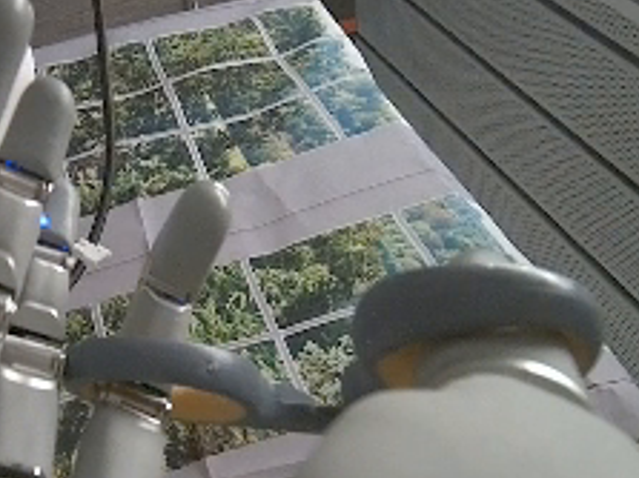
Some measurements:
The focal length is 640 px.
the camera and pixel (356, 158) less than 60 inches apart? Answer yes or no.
Yes
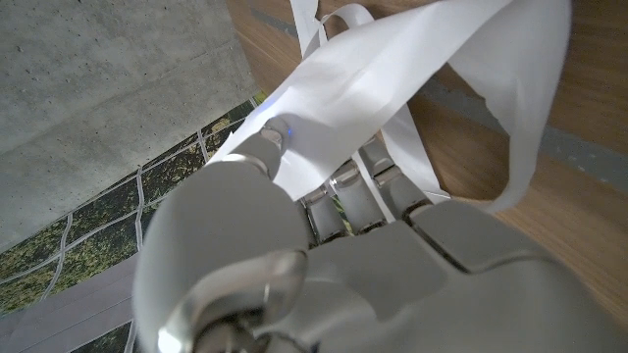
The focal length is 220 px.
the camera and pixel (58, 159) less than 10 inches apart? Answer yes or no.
No
